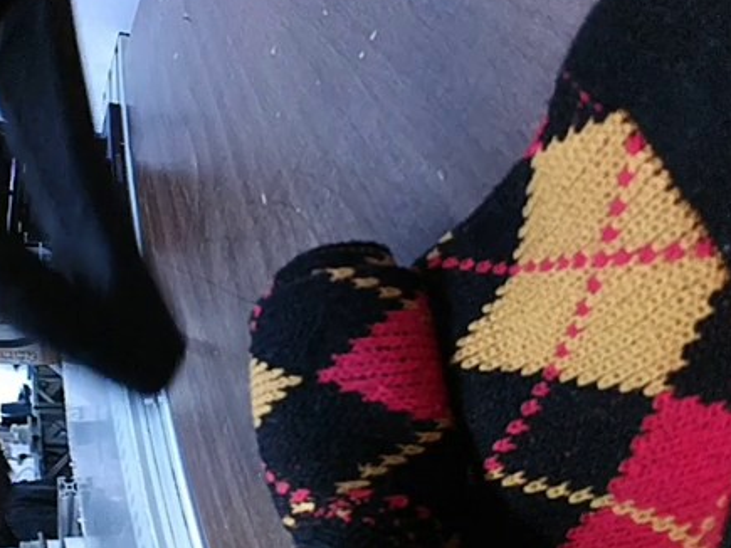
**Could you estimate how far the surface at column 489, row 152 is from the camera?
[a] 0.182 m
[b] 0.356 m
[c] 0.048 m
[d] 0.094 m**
[d]

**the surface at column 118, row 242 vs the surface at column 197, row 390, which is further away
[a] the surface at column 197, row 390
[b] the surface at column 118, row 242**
[a]

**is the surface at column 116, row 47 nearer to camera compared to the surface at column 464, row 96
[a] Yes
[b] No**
[b]

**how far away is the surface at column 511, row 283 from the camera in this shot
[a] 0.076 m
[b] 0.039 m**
[a]

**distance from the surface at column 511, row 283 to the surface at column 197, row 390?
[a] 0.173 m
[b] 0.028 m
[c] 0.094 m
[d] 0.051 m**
[a]

